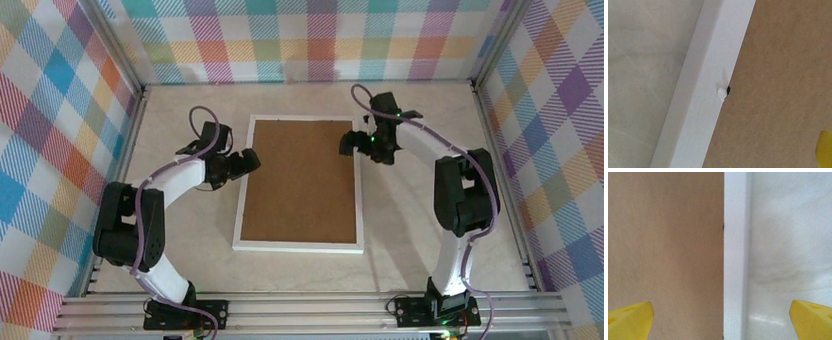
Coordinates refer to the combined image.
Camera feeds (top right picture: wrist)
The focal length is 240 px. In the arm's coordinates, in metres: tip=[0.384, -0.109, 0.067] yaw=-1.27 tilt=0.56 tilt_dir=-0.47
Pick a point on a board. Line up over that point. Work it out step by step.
Board: at (814, 42)
Where the gripper would land: (683, 123)
Gap right in the image ≈ 0.107 m
Gap up in the image ≈ 0.039 m
Image right, in the arm's axes = (cos(yaw), sin(yaw)) = (cos(-1.27), sin(-1.27)) = (0.296, -0.955)
Image up, in the arm's axes = (-sin(yaw), cos(yaw)) = (0.955, 0.296)
Move = gap right × image right + gap up × image up = 0.107 × (0.296, -0.955) + 0.039 × (0.955, 0.296) = (0.069, -0.091) m
Goal = tip + move = (0.384, -0.109) + (0.069, -0.091) = (0.453, -0.200) m
Distance to move = √(0.069² + (-0.091)²) = 0.114 m
Lined up already (within 0.02 m)? 0.114 ≥ 0.02, so no
